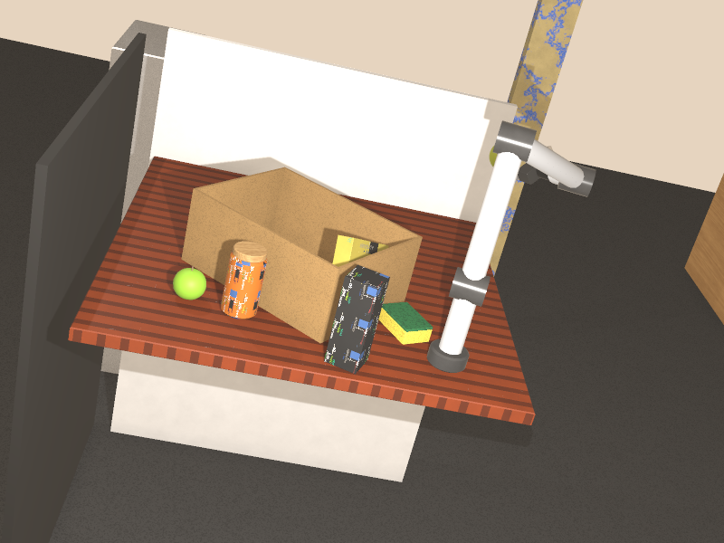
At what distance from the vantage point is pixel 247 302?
1999mm

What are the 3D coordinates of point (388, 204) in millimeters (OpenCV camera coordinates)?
(73, -182, 2752)

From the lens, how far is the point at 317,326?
200.2cm

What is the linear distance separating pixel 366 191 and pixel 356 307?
902 millimetres

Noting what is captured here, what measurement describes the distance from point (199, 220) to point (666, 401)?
2.560m

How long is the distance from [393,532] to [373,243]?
3.897 ft

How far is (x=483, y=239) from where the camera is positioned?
6.324 ft

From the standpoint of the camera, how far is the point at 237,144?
2.670 m

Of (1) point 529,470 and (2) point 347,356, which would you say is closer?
(2) point 347,356

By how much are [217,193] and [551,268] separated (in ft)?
10.121

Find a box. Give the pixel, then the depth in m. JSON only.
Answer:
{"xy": [356, 319], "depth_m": 1.891}

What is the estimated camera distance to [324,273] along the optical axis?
195.9 cm

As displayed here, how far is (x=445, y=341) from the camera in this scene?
2.012 metres

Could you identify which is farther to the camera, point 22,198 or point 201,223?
point 22,198

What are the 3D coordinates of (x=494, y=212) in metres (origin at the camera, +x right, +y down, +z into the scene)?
(0.253, -0.113, 1.913)

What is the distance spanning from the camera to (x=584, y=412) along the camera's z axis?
3823mm

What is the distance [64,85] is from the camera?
5744 mm

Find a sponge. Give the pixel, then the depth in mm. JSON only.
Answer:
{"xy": [404, 323], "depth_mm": 2084}

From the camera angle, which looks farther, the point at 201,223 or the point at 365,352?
the point at 201,223
